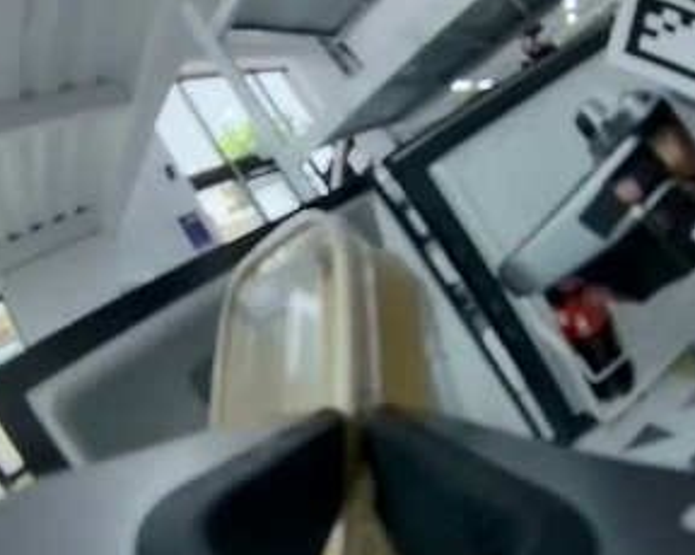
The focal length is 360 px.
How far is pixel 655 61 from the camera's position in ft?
0.413

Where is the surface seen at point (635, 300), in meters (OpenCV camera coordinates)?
(0.179, 0.019, 0.194)

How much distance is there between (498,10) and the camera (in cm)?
68.0

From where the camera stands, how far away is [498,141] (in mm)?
388

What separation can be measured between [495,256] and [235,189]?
448.6cm

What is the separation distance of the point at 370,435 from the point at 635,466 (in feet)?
0.232

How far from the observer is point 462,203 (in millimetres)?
386

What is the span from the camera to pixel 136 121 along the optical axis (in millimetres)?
2235

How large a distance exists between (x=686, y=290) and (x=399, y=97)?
2.651ft

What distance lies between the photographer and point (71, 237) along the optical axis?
3.112 m

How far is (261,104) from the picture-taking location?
2.799 feet

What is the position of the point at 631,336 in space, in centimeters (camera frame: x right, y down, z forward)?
(37.6, 8.9, 41.7)

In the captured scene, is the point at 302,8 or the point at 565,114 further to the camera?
the point at 302,8

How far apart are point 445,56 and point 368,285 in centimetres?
91.2

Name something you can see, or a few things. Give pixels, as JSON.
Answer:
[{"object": "container", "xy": [314, 334]}]

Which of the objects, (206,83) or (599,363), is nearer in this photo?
(599,363)

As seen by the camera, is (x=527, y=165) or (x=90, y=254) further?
(x=90, y=254)

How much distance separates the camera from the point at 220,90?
4285 millimetres
